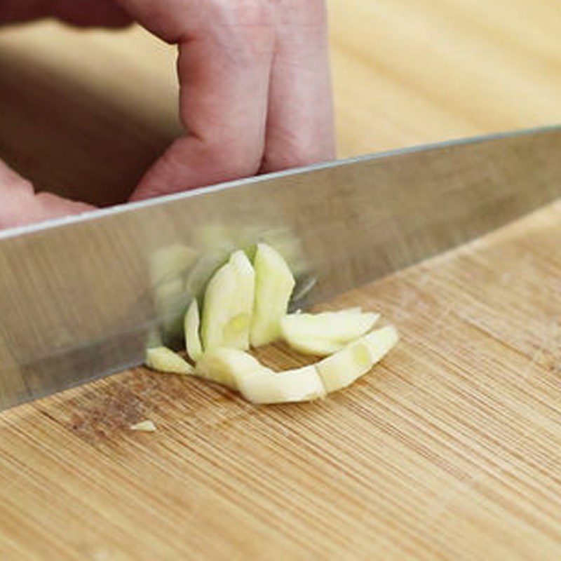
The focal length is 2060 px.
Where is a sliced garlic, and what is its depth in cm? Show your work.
Location: (270, 294)
Opposite edges: (266, 344), (273, 249)
Size in the image = sqrt((273 - 266)^2 + (344 - 249)^2) = 95 px
True size: about 1.7 cm
Depth = focal length * true size / size in the image = 2060 * 1.7 / 95 = 36.9 cm
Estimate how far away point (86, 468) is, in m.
0.336
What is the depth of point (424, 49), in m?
0.476
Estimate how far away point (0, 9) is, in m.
0.439
